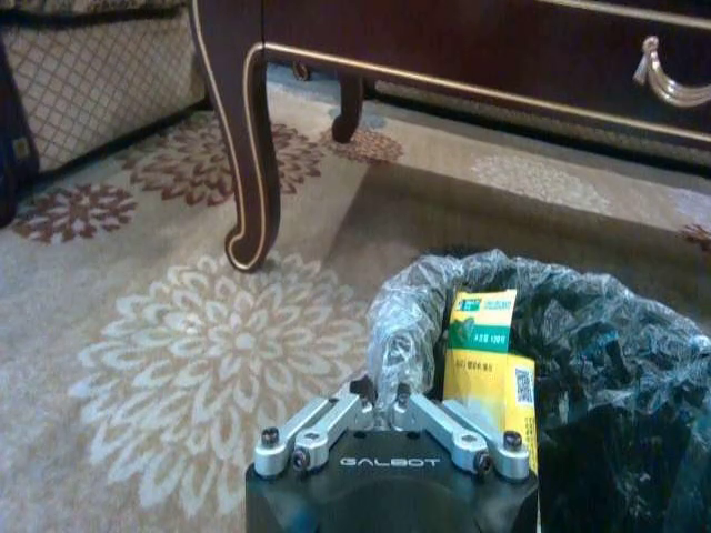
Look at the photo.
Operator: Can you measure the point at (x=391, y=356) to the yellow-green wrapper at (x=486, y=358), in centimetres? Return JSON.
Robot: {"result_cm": 7.7}
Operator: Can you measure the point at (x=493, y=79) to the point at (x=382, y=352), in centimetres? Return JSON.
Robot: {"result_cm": 43.5}
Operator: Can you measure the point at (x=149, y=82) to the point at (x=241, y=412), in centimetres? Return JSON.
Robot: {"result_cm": 91.1}
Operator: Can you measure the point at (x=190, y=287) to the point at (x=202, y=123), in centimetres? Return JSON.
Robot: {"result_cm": 75.6}
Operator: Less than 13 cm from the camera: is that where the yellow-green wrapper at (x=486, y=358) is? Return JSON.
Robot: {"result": false}
